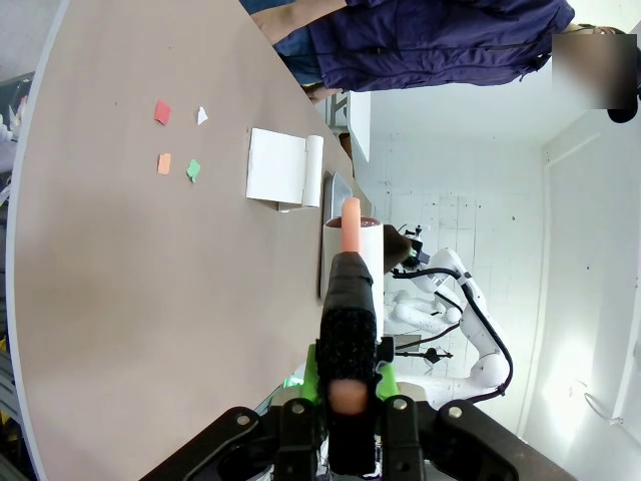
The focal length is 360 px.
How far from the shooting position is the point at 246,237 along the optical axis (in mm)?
509

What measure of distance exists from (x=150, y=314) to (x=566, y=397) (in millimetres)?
3541

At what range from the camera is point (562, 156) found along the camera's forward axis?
3065 mm

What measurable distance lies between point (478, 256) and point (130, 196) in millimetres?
3985

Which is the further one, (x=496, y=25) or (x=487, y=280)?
(x=487, y=280)

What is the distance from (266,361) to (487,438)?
560 millimetres

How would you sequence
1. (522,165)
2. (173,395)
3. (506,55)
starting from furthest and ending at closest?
1. (522,165)
2. (506,55)
3. (173,395)

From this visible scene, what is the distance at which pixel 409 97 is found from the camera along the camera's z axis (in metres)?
3.273

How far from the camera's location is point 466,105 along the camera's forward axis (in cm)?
313.6

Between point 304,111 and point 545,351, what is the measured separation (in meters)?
3.800

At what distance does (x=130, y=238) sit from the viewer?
284mm

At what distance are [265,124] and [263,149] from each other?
68 millimetres

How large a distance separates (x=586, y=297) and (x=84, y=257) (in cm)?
339.7

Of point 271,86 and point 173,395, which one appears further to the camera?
point 271,86

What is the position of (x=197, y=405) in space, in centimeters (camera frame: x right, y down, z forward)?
(-14.6, 18.9, 38.8)

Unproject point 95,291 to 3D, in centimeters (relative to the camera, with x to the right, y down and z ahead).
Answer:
(-17.5, 3.5, 24.5)

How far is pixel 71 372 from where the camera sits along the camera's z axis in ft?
0.703

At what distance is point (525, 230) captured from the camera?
359.7cm

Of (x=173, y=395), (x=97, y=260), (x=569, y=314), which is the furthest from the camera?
(x=569, y=314)

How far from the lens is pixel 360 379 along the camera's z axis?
11.0 centimetres

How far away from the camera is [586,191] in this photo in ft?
8.484

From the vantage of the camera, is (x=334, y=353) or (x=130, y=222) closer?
(x=334, y=353)

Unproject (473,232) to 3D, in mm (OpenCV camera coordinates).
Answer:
(1694, -144, 3798)
